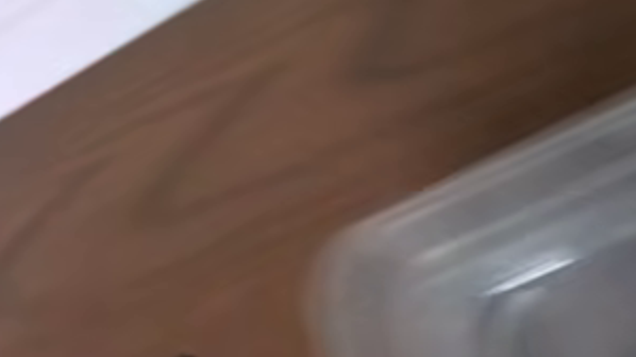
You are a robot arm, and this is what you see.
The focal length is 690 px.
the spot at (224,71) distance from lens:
14.7 inches
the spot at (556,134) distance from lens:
10.7 inches
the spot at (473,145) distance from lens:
11.4 inches
